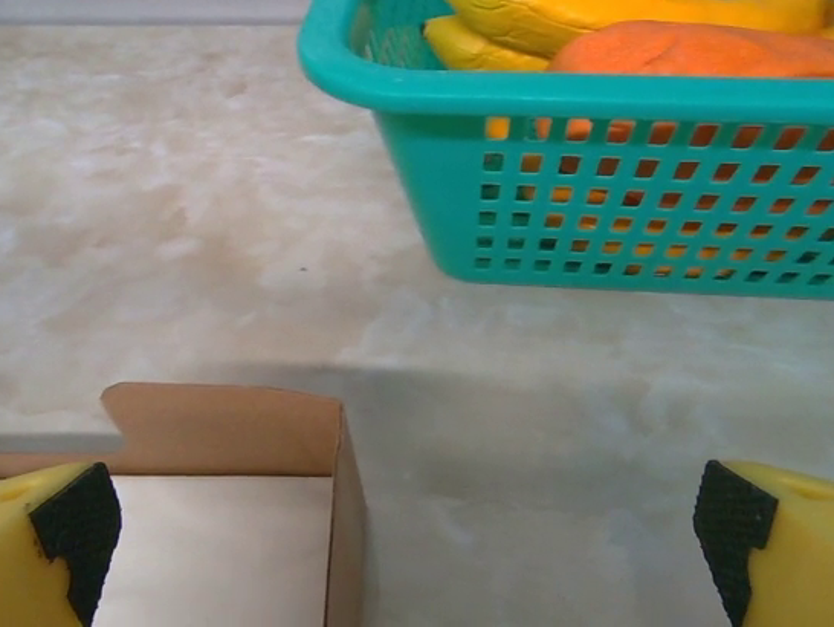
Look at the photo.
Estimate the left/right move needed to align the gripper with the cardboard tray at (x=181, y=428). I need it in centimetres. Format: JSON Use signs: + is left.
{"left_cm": 5.7}

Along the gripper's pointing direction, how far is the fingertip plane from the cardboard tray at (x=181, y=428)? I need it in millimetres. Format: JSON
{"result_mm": 49}

